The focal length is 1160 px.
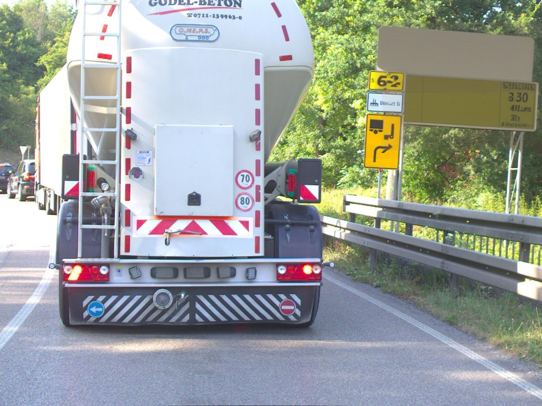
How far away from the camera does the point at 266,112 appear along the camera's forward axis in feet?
36.0

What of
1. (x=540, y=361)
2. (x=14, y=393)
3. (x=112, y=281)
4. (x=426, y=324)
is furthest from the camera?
(x=426, y=324)

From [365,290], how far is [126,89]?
5527 millimetres

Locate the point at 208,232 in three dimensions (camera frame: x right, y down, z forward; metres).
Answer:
(-0.58, 0.27, 10.70)

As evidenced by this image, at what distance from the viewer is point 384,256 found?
57.4ft

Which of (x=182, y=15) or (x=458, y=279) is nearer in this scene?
(x=182, y=15)

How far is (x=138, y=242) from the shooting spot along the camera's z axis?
1073 centimetres

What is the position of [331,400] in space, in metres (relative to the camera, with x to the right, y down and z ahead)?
(0.41, 1.33, 7.89)

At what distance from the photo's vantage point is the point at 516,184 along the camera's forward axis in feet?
90.3

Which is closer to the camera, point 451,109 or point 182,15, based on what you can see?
point 182,15

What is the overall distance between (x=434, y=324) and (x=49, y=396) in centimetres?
518

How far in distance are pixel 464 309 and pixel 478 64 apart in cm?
985

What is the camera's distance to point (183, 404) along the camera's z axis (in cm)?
768

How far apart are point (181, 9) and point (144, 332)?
3.04 meters

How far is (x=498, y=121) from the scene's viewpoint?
2159 centimetres

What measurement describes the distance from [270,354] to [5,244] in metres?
13.9

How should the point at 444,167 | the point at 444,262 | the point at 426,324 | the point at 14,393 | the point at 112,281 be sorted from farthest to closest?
the point at 444,167
the point at 444,262
the point at 426,324
the point at 112,281
the point at 14,393

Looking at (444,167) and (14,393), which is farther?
(444,167)

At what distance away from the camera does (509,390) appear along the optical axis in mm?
8457

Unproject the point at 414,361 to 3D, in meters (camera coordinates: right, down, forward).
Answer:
(1.20, 1.31, 9.70)

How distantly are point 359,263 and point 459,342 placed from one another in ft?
23.7

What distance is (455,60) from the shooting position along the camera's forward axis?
70.5 feet

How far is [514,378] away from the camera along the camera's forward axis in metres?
8.93
